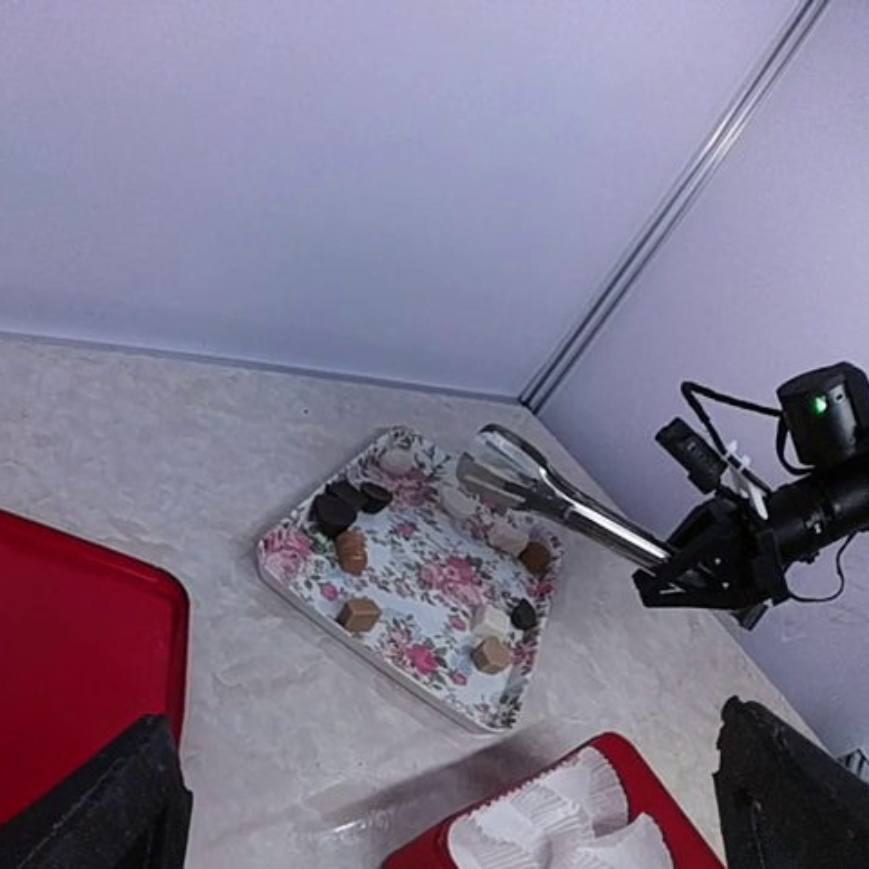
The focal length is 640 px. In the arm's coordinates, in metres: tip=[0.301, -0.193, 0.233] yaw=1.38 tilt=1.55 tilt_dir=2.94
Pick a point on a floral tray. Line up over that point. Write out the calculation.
Floral tray: pixel (433, 565)
Spot straight below the gripper: below the image
Error right in the image ≈ 0.121 m
Error up in the image ≈ 0.351 m
Image right, in the arm's axes = (cos(yaw), sin(yaw)) = (cos(1.38), sin(1.38)) = (0.190, 0.982)
Image up, in the arm's axes = (-sin(yaw), cos(yaw)) = (-0.982, 0.190)
Move = error right × image right + error up × image up = 0.121 × (0.190, 0.982) + 0.351 × (-0.982, 0.190) = (-0.322, 0.186) m
New position = tip + move = (0.301, -0.193) + (-0.322, 0.186) = (-0.021, -0.007) m
Length of the move = √((-0.322)² + 0.186²) = 0.372 m
Lined up before the move (within 0.02 m)? 0.372 ≥ 0.02, so no
